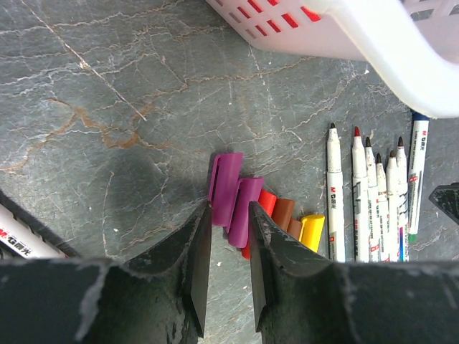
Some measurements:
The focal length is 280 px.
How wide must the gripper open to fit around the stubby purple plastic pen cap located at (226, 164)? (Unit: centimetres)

Something like 1.5 cm.

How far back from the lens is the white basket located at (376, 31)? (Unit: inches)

It's 2.2 in away.

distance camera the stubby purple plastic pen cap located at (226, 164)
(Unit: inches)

Around 5.9 in.

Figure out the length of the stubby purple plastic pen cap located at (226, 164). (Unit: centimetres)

4.0 cm or so.

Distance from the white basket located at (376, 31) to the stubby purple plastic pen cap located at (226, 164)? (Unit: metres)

Just about 0.102 m.

